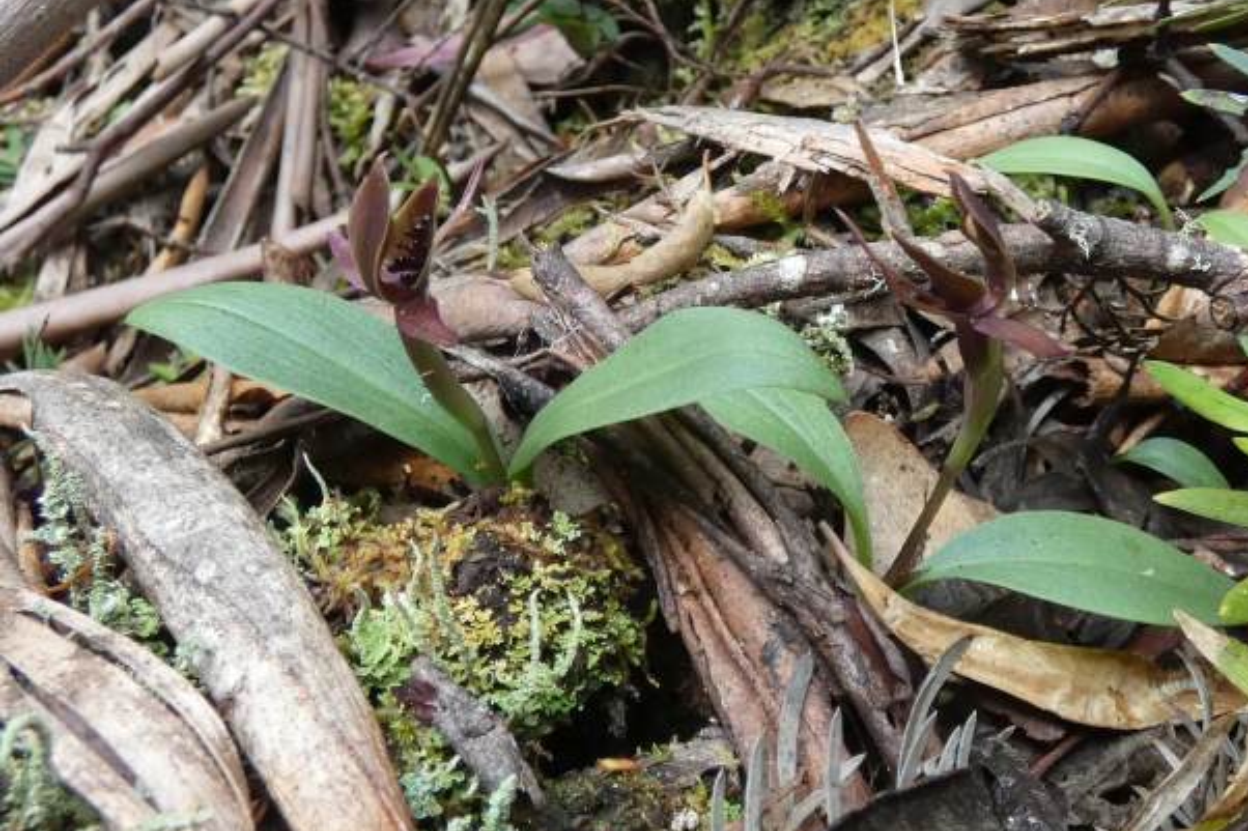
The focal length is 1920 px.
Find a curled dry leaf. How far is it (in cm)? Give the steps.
Position in the image: (1045, 666)
Edge pixels: (842, 562), (1236, 707)
Size in the image = √((1236 − 842)² + (707 − 562)²) = 420 px
Physical size ≈ 6.8 cm
Depth = focal length × physical size ÷ size in the image = 1920 × 6.8 ÷ 420 = 31.1 cm
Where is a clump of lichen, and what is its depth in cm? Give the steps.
Position in the image: (469, 622)
Edge pixels: (274, 531), (622, 689)
Size in the image = √((622 − 274)² + (689 − 531)²) = 382 px
Physical size ≈ 6.4 cm
Depth = focal length × physical size ÷ size in the image = 1920 × 6.4 ÷ 382 = 32.2 cm
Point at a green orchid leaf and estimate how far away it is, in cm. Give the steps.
Position in the image: (316, 361)
Edge pixels: (146, 303), (498, 461)
Size in the image = √((498 − 146)² + (461 − 303)²) = 386 px
Physical size ≈ 6.6 cm
Depth = focal length × physical size ÷ size in the image = 1920 × 6.6 ÷ 386 = 32.8 cm
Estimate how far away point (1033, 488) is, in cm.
35.1
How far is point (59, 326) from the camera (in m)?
0.43
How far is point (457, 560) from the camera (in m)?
0.33
